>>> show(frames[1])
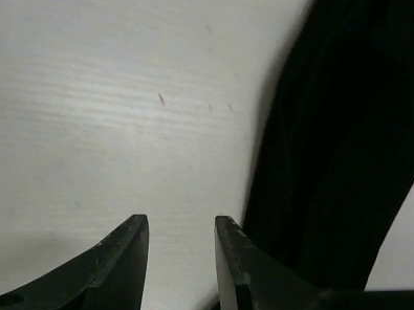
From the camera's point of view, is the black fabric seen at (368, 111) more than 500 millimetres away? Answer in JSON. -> {"result": false}
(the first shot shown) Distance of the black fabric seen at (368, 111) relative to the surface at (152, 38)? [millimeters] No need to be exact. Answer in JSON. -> {"result_mm": 164}
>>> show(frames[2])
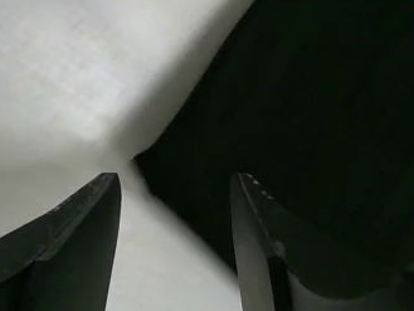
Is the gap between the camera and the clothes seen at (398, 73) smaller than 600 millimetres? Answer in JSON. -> {"result": true}
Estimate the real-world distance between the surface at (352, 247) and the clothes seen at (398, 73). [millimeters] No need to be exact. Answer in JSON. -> {"result_mm": 97}
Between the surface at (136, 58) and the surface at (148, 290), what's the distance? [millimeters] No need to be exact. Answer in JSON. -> {"result_mm": 92}
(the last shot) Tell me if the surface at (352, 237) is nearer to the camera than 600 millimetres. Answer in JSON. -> {"result": true}
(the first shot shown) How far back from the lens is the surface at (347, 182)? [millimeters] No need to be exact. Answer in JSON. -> {"result_mm": 279}
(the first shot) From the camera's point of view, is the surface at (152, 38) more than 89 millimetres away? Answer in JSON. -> {"result": true}
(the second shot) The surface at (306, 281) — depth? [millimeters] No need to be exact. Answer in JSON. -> {"result_mm": 69}
